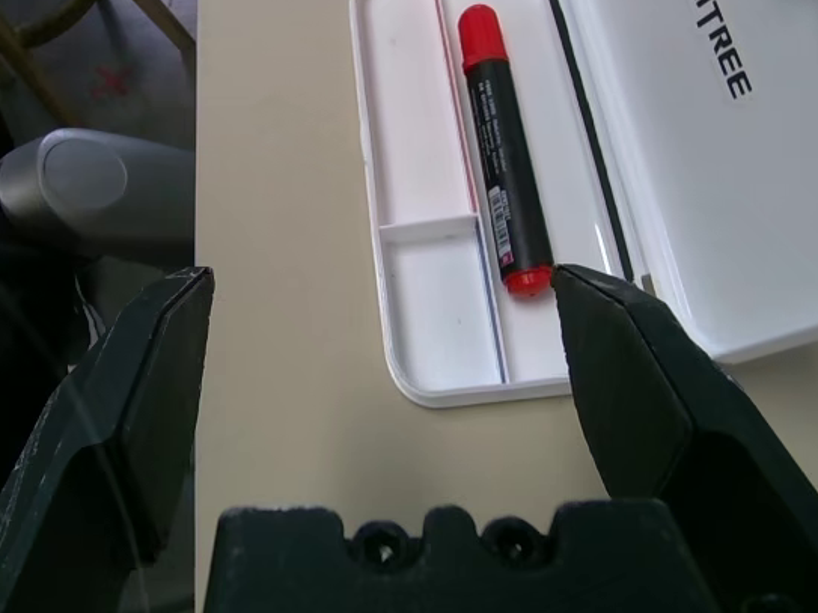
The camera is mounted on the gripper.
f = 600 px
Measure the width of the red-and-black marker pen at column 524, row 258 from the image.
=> 1.6 cm
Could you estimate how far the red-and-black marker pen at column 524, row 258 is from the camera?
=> 20.0 cm
